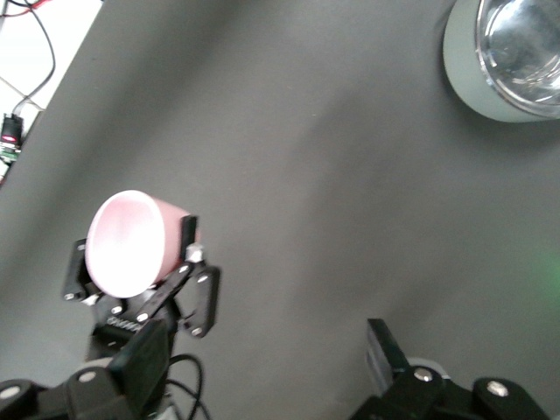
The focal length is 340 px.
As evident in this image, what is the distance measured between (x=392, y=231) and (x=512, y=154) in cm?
24.0

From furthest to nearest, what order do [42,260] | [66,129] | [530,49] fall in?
[42,260], [66,129], [530,49]

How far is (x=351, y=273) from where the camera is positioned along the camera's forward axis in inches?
25.94

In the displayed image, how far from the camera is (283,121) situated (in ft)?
1.98

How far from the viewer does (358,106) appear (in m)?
0.58

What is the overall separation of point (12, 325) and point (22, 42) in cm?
61.3

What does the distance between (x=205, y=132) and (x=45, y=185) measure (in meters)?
0.36

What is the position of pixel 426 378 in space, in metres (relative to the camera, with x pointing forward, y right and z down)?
(0.102, 0.044, 0.051)

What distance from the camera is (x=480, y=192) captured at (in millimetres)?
598

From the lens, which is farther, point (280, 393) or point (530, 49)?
point (280, 393)

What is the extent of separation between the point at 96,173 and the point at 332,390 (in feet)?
2.18

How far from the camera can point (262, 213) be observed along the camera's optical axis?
2.126 feet

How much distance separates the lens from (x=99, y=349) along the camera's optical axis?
12.72 inches

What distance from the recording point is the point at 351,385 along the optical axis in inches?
28.27

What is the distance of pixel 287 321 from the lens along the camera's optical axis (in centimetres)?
69.7

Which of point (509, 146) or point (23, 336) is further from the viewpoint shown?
point (23, 336)

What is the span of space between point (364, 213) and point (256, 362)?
0.40 m

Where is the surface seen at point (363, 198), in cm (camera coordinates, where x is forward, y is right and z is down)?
(62.2, 14.9, -2.4)

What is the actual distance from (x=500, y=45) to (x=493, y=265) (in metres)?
0.38

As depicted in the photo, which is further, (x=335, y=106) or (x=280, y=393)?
(x=280, y=393)

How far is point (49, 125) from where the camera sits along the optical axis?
0.65 meters

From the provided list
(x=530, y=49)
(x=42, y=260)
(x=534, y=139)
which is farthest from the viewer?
(x=42, y=260)

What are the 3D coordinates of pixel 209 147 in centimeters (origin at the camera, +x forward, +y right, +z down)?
(62.8, -13.5, -11.9)
